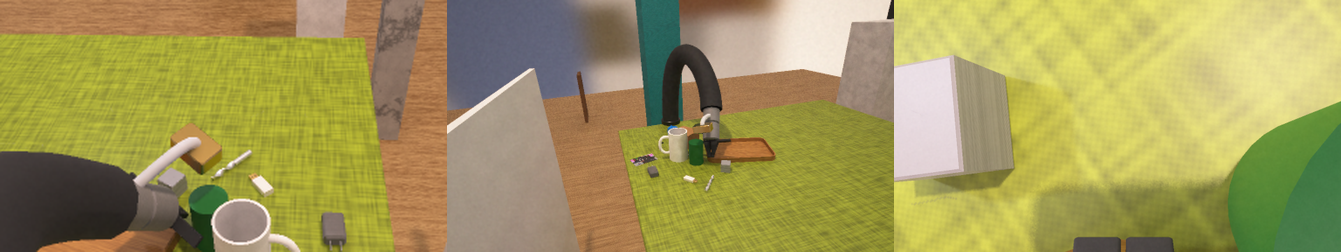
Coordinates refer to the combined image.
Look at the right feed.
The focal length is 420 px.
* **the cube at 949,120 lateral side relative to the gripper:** Left
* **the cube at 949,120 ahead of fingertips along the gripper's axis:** 21 millimetres
